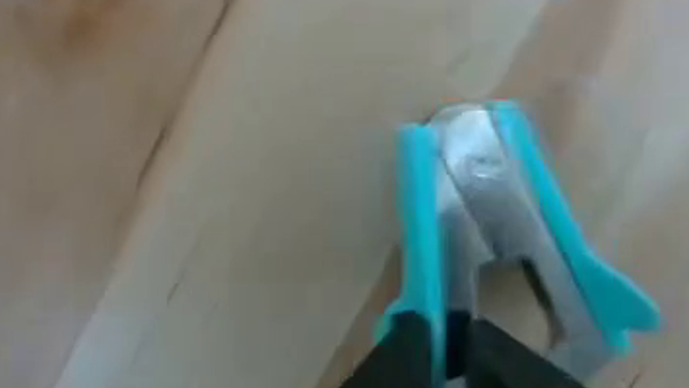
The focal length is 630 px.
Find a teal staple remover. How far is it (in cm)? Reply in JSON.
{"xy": [486, 216], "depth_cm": 10.9}
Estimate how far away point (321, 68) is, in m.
0.102
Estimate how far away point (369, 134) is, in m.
0.109
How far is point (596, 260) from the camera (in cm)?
11.3
